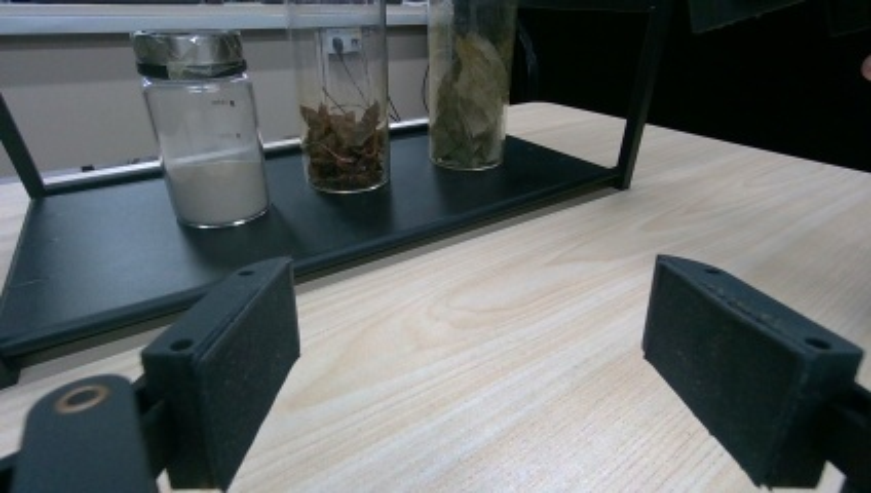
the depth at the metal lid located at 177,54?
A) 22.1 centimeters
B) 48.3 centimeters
A

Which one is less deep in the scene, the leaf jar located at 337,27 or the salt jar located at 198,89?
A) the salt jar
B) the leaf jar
A

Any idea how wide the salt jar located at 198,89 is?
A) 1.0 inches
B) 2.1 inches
B

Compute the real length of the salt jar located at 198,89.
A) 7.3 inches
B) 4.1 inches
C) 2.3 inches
B

